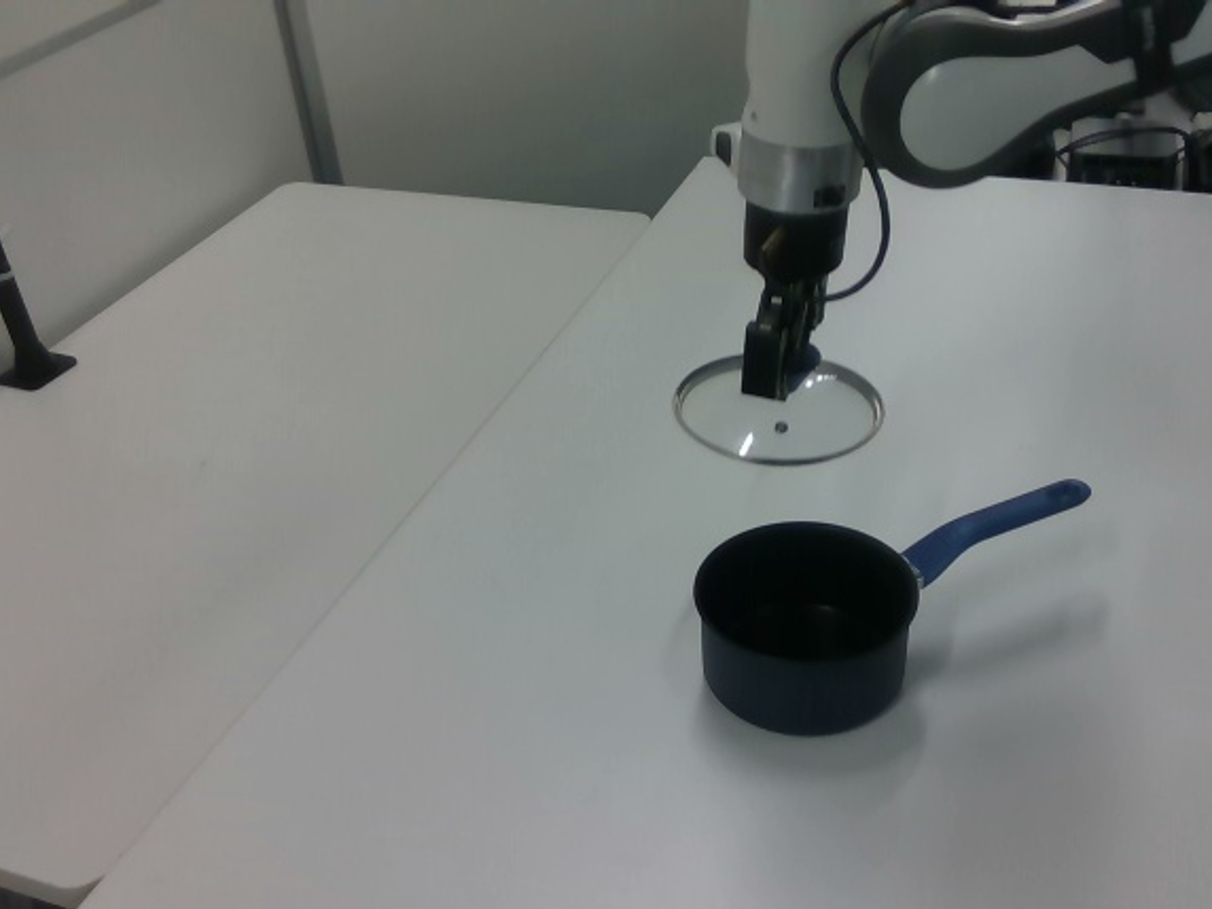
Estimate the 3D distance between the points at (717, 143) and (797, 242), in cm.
11.1
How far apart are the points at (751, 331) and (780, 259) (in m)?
0.06
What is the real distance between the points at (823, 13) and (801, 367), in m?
0.30
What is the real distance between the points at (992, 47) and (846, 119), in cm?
13.7
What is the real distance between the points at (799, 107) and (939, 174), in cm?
12.1
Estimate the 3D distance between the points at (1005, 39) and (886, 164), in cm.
9.9
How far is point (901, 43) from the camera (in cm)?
75.8
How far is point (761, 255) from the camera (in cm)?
92.9
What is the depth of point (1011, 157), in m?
0.78
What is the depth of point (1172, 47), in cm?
73.5
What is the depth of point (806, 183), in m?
0.88
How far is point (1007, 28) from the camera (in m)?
0.75
